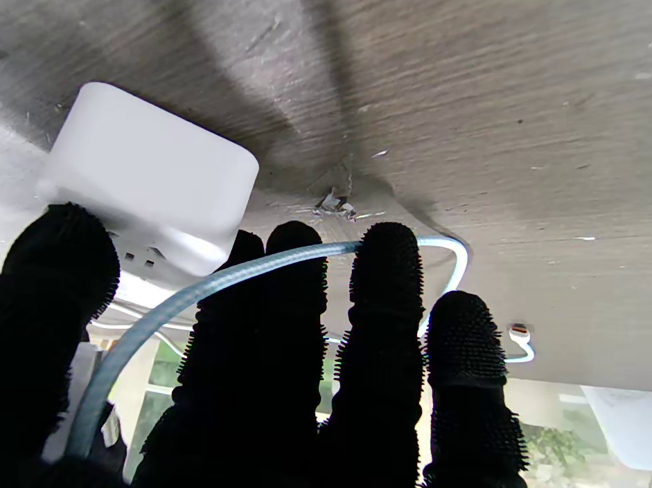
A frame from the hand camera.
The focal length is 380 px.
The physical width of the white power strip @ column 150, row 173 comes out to two inches.
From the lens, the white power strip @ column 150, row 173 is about three inches away.
